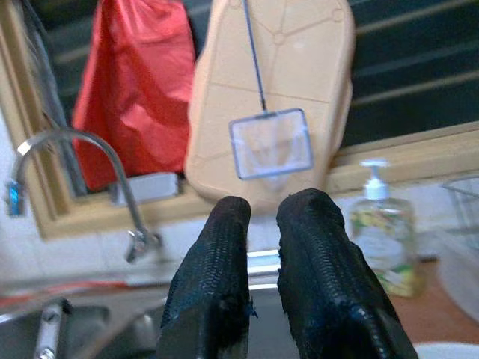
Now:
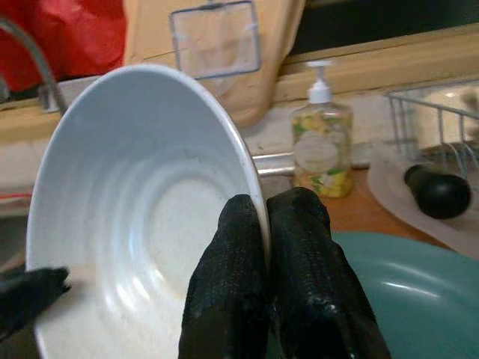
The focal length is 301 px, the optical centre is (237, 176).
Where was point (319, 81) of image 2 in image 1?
[374, 179]
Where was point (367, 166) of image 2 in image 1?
[435, 258]
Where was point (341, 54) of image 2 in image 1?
[389, 146]
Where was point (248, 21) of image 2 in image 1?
[300, 125]
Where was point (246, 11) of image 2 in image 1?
[297, 118]
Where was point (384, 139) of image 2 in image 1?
[448, 228]
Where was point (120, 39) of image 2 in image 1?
[183, 142]
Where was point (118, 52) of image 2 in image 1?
[181, 153]
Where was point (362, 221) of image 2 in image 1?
[444, 330]
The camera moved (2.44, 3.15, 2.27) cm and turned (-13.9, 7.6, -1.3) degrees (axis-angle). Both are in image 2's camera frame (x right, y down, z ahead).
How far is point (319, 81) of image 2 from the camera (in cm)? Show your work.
Match in image 1: (374, 179)
Lens distortion: small
Without the rotation = (374, 179) rotated by (13.9, -7.6, 1.3) degrees = (332, 109)
Disparity in y = 109 - 81 = 28 px
Pixels from centre = 109 - 176 = -67 px
Depth = (focal length * move down - pixels from centre * move ahead) / disparity = (301 * 3.15 - (-67) * 2.27) / 28 = (948.15 - (-152.09)) / 28 = 1100.24 / 28 = 39.3 cm
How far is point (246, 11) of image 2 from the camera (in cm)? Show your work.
Match in image 1: (297, 118)
Lens distortion: small
Without the rotation = (297, 118) rotated by (13.9, -7.6, 1.3) degrees = (261, 40)
Disparity in y = 40 - 11 = 29 px
Pixels from centre = 40 - 176 = -136 px
Depth = (focal length * move down - pixels from centre * move ahead) / disparity = (301 * 3.15 - (-136) * 2.27) / 29 = (948.15 - (-308.72)) / 29 = 1256.87 / 29 = 43.3 cm
